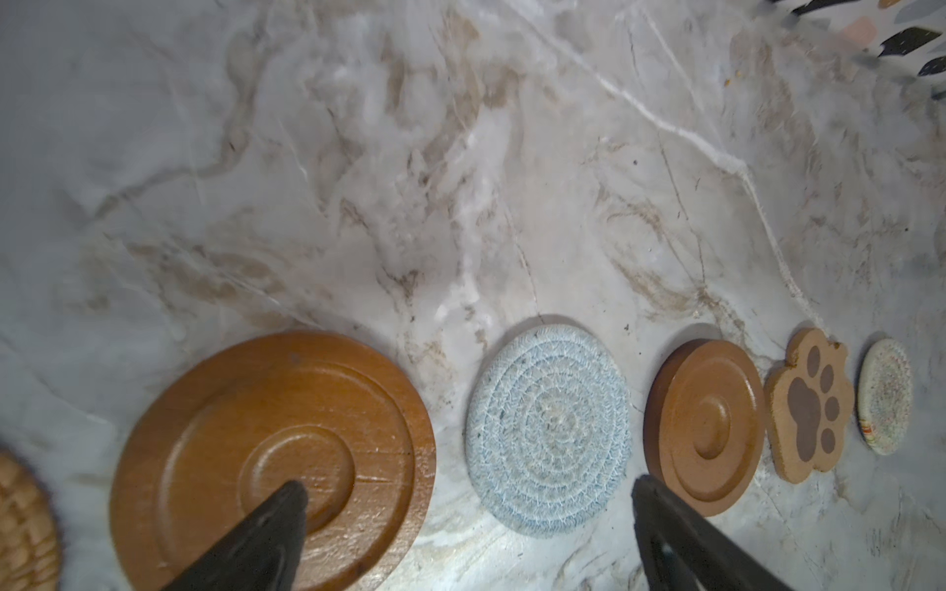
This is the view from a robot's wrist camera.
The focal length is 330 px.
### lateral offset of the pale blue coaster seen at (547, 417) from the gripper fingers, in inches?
Looks like 1.7in to the right.

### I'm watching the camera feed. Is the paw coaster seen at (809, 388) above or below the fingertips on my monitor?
In the photo, the paw coaster seen at (809, 388) is above the fingertips.

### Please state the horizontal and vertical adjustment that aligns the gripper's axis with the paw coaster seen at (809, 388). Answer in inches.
It's 11.3in to the right and 3.5in down in the gripper's frame.

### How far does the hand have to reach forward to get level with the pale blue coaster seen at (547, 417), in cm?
Around 7.2cm to go.

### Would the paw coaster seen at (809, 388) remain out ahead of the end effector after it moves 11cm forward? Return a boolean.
True

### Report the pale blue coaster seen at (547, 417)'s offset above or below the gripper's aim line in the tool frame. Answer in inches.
Move 1.5in down.

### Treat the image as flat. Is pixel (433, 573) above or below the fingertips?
In the image, pixel (433, 573) is below the fingertips.

